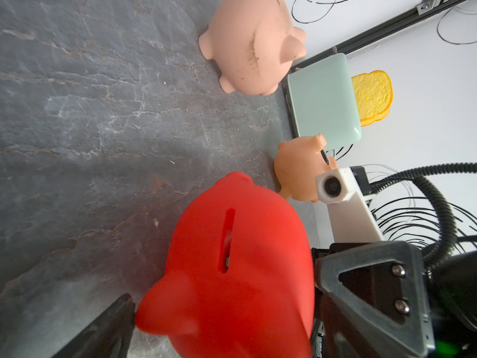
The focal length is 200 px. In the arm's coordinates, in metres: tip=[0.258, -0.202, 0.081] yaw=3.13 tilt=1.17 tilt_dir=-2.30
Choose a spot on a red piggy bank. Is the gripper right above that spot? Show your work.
Red piggy bank: pixel (230, 302)
Where the gripper would land: (227, 293)
Gap right in the picture ≈ -0.010 m
Gap up in the picture ≈ 0.000 m
Picture right, in the arm's axes = (cos(yaw), sin(yaw)) = (cos(3.13), sin(3.13)) = (-1.000, 0.012)
Picture up, in the arm's axes = (-sin(yaw), cos(yaw)) = (-0.012, -1.000)
Move = gap right * picture right + gap up * picture up = -0.010 * (-1.000, 0.012) + 0.000 * (-0.012, -1.000) = (0.010, 0.000) m
Goal = tip + move = (0.258, -0.202) + (0.010, 0.000) = (0.268, -0.202) m
Length of the move = sqrt(0.010^2 + 0.000^2) = 0.010 m
Lined up (within 0.02 m)? 0.010 < 0.02, so yes
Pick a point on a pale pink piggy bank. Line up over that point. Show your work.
Pale pink piggy bank: pixel (252, 39)
Where the gripper would land: (227, 293)
Gap right in the picture ≈ 0.069 m
Gap up in the picture ≈ 0.222 m
Picture right, in the arm's axes = (cos(yaw), sin(yaw)) = (cos(3.13), sin(3.13)) = (-1.000, 0.012)
Picture up, in the arm's axes = (-sin(yaw), cos(yaw)) = (-0.012, -1.000)
Move = gap right * picture right + gap up * picture up = 0.069 * (-1.000, 0.012) + 0.222 * (-0.012, -1.000) = (-0.072, -0.221) m
Goal = tip + move = (0.258, -0.202) + (-0.072, -0.221) = (0.186, -0.423) m
Length of the move = sqrt((-0.072)^2 + (-0.221)^2) = 0.232 m
Lined up before moving (within 0.02 m)? 0.232 >= 0.02, so no
